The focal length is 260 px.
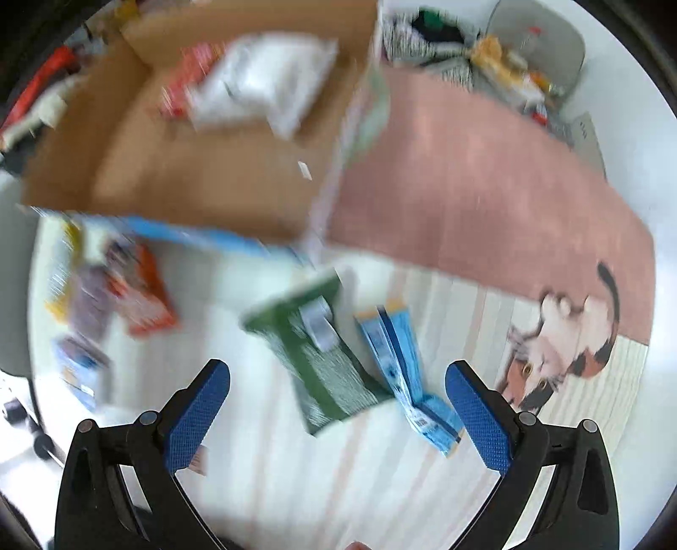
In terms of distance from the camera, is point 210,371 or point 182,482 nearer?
point 210,371

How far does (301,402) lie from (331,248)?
0.135 m

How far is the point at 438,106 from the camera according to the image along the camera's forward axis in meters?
0.217

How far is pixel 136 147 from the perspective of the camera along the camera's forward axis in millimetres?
200

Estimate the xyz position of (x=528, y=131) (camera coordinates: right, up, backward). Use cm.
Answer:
(24.9, 20.2, -22.1)

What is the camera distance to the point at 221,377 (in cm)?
9.0

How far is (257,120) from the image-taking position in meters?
0.200

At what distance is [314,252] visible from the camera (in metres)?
0.211

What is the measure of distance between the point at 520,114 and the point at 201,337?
457 millimetres

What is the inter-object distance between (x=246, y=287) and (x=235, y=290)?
0.035 feet

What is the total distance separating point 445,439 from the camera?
203 mm

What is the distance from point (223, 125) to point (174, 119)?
0.070 m

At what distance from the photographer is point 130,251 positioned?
0.592 ft

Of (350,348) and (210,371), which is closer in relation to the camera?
(210,371)

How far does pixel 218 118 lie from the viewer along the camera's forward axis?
7.04 inches

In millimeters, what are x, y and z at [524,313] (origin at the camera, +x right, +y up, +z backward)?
(194, -27, -218)

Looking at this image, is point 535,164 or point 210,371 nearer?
point 210,371
